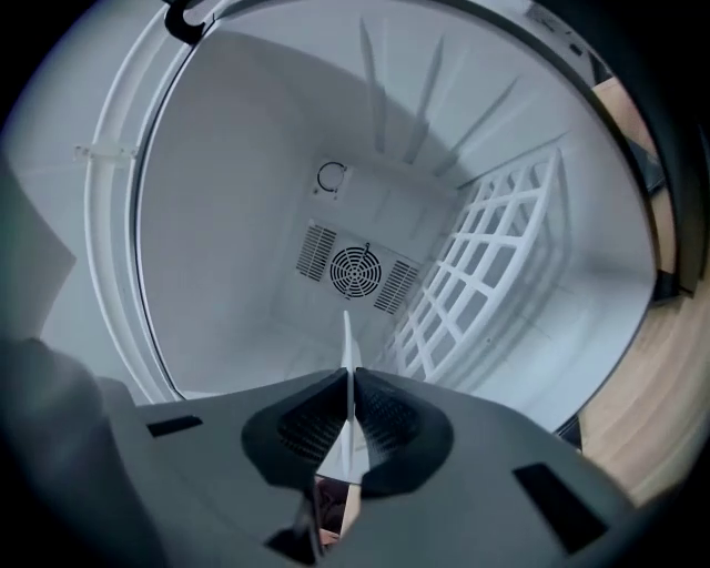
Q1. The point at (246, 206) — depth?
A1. About 15.8 centimeters

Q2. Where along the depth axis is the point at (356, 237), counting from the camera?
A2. About 24.8 centimeters

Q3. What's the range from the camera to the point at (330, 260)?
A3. About 26.5 centimeters

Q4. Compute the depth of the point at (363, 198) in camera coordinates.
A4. About 22.8 centimeters

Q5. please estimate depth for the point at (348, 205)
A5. About 23.5 centimeters

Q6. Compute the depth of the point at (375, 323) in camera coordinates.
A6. About 29.0 centimeters

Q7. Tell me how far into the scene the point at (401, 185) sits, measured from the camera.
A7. About 21.4 centimeters

